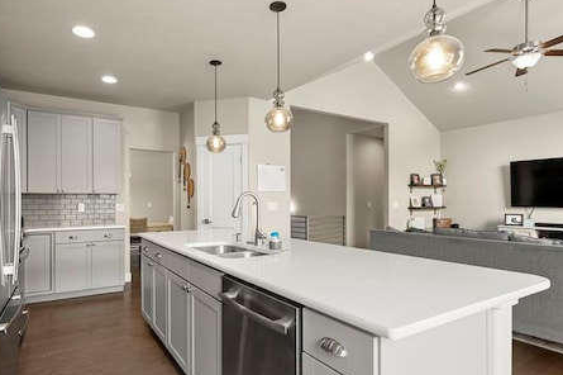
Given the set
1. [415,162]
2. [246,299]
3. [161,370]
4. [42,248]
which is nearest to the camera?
[246,299]

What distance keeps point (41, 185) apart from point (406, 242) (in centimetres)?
448

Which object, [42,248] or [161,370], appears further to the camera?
[42,248]

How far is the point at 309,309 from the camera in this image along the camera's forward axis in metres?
1.21

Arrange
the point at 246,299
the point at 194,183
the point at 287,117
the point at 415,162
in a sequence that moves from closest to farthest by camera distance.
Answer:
the point at 246,299
the point at 287,117
the point at 194,183
the point at 415,162

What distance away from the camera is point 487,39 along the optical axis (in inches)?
212

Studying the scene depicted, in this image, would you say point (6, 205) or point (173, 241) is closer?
point (6, 205)

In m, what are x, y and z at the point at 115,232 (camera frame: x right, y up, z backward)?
(-2.29, -0.62, -4.47)

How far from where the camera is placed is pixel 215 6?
2.65 metres

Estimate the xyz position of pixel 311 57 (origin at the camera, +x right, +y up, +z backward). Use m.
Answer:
(0.29, 1.36, -3.73)

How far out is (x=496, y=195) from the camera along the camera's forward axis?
709cm

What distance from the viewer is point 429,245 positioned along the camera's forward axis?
12.0ft

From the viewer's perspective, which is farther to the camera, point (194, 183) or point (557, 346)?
point (194, 183)

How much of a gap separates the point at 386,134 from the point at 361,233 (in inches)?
98.4

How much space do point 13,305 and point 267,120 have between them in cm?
221

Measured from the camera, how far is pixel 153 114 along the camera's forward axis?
5418 millimetres

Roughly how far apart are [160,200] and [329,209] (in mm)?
4017

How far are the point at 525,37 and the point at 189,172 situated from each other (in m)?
4.81

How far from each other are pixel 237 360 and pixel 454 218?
7.16 metres

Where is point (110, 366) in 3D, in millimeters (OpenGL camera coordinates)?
(-1289, -1349, -2394)

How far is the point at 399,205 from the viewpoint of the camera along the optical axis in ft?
23.1

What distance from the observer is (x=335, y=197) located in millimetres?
8213

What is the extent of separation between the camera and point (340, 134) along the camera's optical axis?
27.3 feet
